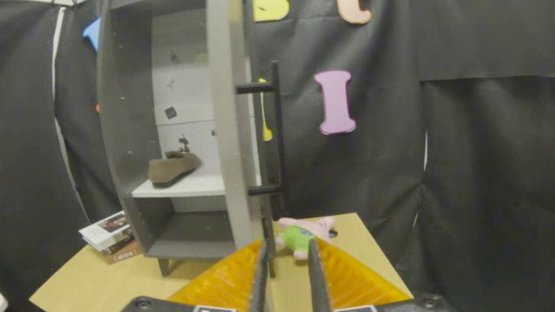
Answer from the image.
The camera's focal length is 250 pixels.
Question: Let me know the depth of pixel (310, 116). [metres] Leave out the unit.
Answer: 1.042

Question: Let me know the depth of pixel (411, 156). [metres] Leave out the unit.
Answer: 1.074

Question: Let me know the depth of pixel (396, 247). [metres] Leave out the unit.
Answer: 1.204

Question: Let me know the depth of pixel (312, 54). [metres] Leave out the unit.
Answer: 0.975

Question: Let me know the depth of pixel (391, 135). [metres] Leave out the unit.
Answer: 1.056

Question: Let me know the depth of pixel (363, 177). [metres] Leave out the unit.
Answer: 1.110

